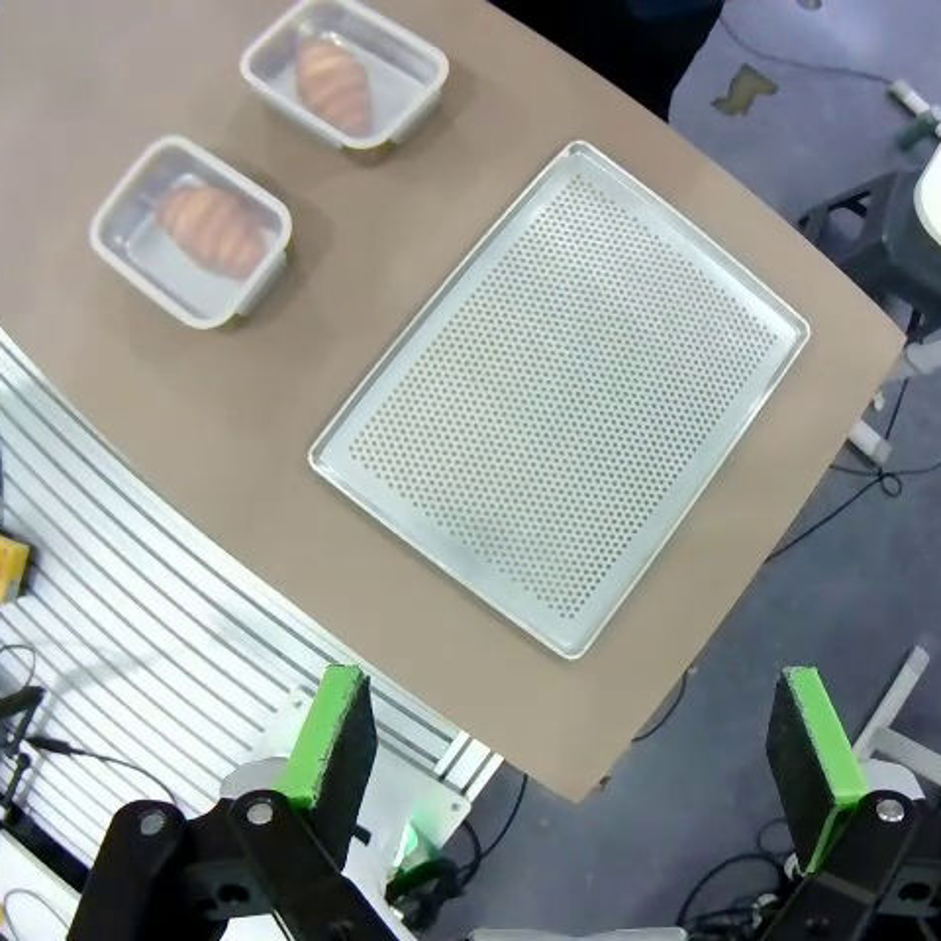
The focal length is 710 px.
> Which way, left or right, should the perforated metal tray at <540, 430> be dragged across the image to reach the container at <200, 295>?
left
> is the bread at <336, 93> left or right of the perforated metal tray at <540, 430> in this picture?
left
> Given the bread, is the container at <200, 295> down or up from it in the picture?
down
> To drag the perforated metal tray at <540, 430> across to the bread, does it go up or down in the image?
up
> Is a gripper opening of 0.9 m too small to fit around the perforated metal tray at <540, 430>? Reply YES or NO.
NO
